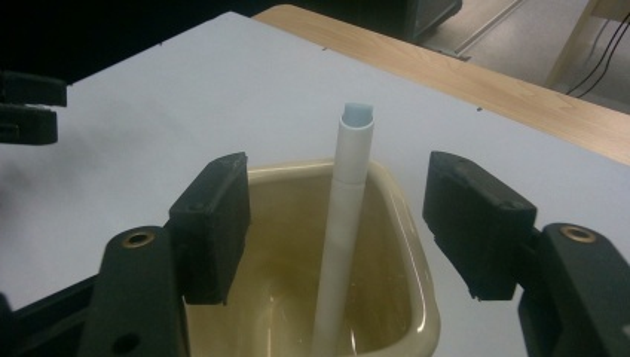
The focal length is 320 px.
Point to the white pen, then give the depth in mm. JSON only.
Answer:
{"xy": [342, 223], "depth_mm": 129}

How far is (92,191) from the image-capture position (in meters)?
0.280

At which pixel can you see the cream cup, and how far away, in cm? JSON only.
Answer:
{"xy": [404, 246], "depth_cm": 10.4}

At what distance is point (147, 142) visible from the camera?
0.317 meters

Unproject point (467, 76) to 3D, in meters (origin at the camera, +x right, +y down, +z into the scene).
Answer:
(0.180, -0.121, 0.377)

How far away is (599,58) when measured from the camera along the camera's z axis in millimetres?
1370

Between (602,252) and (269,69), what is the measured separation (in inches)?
14.49

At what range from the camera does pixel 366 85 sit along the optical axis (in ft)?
1.135

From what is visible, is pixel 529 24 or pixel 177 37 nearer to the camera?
pixel 177 37

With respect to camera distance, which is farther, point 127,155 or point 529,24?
point 529,24

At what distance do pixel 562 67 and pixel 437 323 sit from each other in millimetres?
1737

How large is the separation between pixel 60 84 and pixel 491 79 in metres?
0.431

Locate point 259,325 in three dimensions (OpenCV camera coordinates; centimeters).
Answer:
(-3.0, 8.1, 18.0)

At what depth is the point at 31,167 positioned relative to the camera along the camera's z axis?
305mm

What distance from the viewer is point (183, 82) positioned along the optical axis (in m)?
0.381

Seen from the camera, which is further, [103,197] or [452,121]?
[452,121]

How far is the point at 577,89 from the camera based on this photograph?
1356mm

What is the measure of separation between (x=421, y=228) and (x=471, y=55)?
5.829ft

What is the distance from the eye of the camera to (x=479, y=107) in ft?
1.009
